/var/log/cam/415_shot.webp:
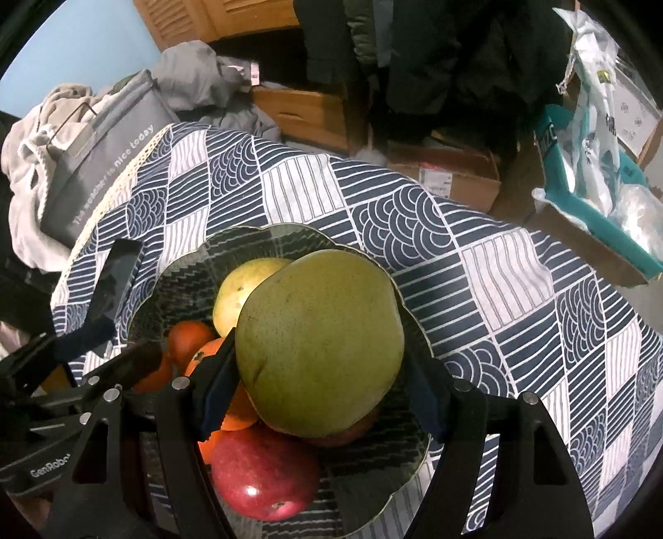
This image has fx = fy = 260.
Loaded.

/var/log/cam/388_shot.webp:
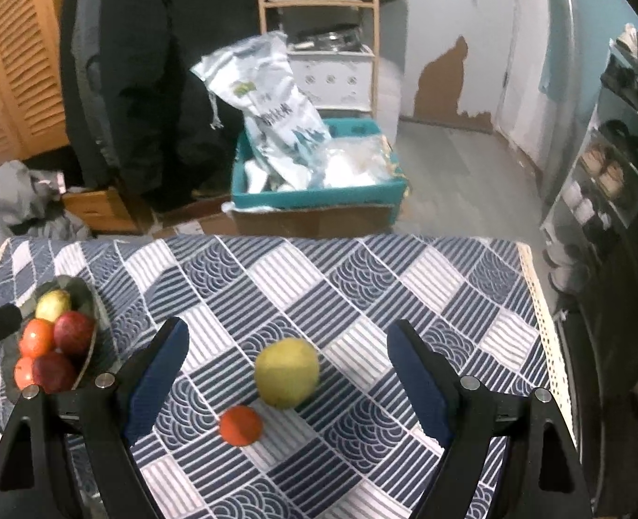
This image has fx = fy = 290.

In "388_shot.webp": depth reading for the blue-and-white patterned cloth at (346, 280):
39.0 cm
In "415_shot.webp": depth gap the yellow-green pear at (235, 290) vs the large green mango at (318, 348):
8.8 cm
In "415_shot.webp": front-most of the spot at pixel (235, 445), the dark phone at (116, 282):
the spot at pixel (235, 445)
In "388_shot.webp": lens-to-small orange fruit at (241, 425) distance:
24.2 cm
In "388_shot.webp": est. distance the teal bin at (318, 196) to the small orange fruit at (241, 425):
41.7 cm
